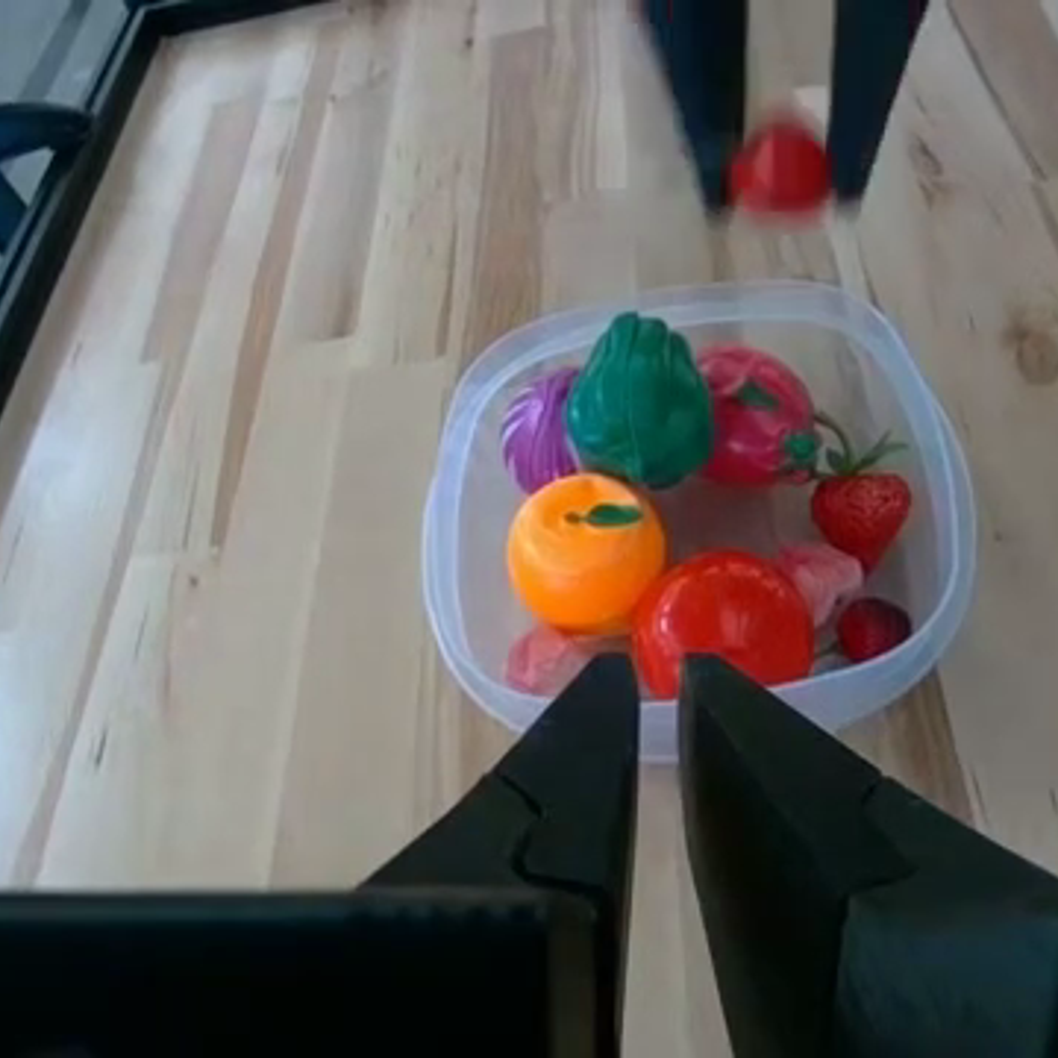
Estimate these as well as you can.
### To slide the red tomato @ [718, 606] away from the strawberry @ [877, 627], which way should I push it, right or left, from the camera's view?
left

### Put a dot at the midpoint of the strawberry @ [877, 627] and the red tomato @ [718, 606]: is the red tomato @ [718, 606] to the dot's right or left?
left

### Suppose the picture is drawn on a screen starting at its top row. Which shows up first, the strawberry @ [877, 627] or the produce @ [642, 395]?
the produce

